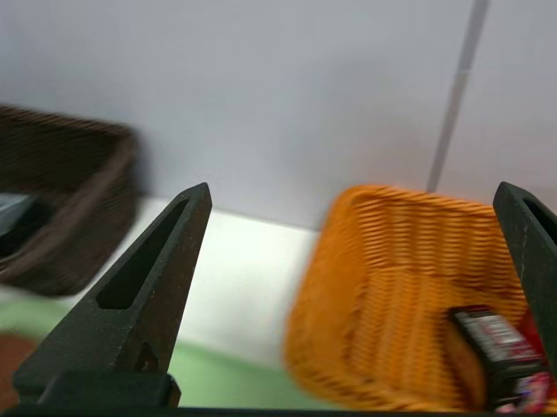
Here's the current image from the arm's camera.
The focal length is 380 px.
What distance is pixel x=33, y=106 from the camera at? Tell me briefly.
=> Pixel x=33, y=106 sits about 462 millimetres away.
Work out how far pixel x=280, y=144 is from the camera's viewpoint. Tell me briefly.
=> I'd say 363 millimetres.
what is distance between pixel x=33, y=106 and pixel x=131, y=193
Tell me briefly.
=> 158 millimetres
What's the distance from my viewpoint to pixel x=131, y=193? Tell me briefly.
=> Approximately 434 millimetres.
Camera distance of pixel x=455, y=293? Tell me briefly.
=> Its depth is about 343 millimetres.
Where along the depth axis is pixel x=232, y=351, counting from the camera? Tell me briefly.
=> 334 millimetres or so.
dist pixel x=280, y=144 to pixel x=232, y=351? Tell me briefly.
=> 193 millimetres
